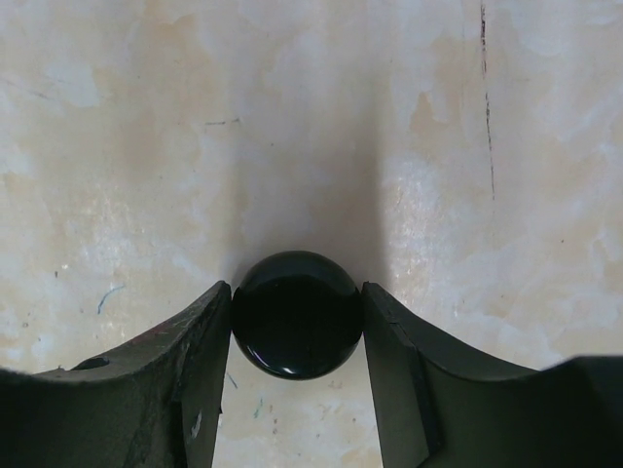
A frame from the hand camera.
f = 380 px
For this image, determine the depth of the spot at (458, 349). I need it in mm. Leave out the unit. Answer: 82
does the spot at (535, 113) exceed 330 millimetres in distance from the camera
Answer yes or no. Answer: no
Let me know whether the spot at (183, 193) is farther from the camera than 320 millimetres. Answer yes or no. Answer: no
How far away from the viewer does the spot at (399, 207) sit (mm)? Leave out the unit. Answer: 145
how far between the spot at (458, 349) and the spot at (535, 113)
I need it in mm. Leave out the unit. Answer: 99
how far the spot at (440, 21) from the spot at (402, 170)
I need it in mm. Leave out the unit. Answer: 51
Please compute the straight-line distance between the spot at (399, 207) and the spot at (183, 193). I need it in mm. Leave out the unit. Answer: 82
